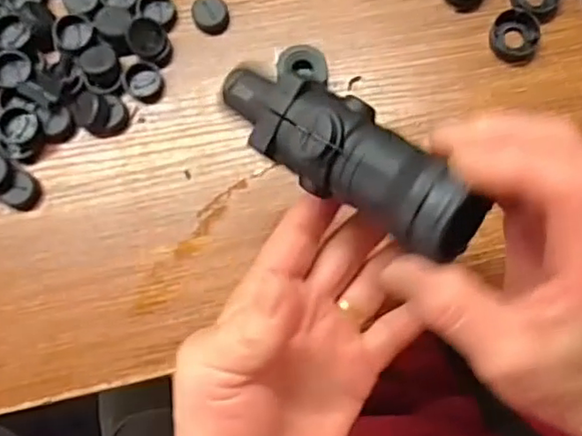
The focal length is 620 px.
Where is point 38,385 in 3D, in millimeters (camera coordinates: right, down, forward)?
(-139, 95, 366)

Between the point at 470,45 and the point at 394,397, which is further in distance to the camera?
the point at 394,397

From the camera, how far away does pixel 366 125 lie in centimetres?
24.5

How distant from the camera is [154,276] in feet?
1.221

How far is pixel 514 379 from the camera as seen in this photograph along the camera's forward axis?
0.235 m

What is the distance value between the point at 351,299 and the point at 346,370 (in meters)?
0.034

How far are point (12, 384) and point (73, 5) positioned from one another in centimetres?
22.1

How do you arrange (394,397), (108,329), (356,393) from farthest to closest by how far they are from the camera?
(394,397) > (108,329) > (356,393)

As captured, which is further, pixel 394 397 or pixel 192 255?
pixel 394 397

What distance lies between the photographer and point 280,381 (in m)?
0.265

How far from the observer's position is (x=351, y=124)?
0.798 ft

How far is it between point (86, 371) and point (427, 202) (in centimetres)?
23.6

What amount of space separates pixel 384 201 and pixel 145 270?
0.188 metres

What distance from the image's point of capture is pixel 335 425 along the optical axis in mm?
278

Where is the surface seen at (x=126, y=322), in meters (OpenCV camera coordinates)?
(-0.091, 0.060, 0.367)

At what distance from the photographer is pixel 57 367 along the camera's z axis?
36.7cm

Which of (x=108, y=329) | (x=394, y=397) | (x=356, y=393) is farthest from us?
(x=394, y=397)

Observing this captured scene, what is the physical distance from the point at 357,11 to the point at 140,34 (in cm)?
13.1

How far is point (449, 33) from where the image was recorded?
38.9 cm

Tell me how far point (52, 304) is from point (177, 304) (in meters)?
0.069

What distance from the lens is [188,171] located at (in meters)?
0.385

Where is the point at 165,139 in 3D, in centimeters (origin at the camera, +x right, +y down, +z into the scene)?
(-7.2, -4.6, 39.0)
